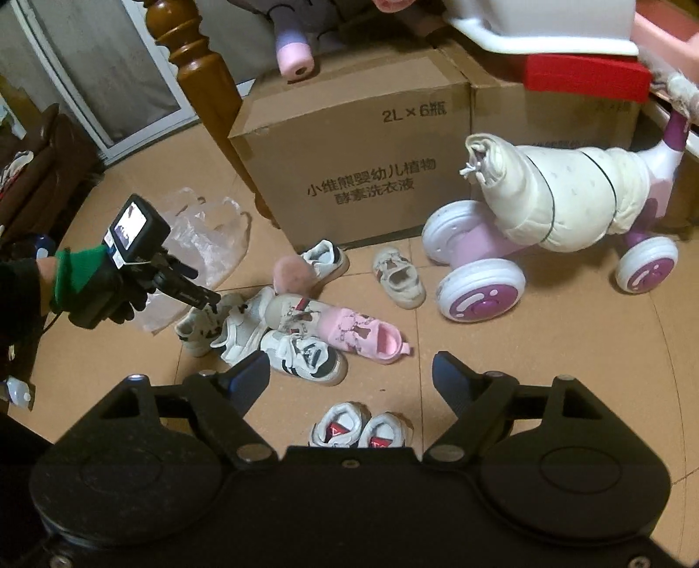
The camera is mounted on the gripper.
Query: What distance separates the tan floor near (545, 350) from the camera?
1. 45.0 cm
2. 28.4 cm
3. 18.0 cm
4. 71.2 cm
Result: 1
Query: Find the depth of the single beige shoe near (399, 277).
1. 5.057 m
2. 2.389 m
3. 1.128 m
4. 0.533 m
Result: 4
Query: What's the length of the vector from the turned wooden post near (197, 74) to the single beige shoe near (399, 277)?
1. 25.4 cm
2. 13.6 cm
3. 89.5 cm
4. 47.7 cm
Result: 4
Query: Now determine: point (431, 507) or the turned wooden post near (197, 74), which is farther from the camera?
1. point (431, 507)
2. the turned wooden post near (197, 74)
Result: 2
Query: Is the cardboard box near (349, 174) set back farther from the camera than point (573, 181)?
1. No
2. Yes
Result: 2
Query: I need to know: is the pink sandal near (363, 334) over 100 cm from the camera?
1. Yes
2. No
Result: 2
